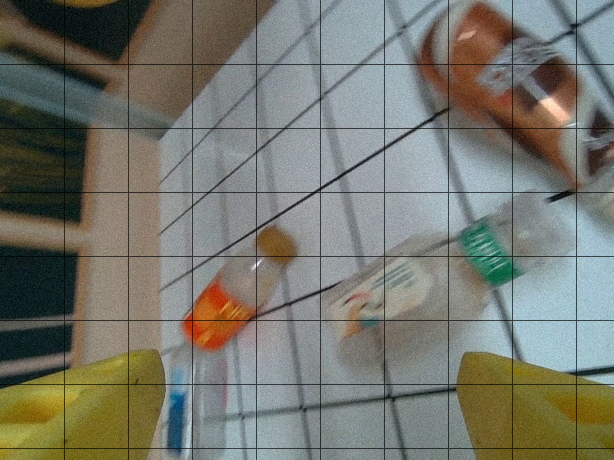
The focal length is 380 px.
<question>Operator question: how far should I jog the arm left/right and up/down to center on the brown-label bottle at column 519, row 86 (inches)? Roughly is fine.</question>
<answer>Right: 5 inches; up: 2 inches.</answer>
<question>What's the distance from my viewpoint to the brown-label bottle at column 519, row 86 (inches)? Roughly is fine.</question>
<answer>Approx. 8 inches.</answer>
